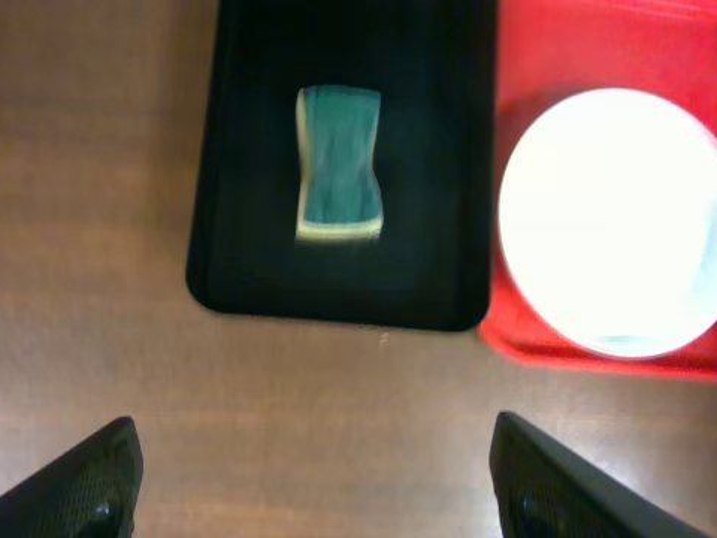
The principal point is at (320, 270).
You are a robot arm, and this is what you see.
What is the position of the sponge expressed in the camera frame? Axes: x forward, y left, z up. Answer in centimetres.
(31.1, -1.1, 10.1)
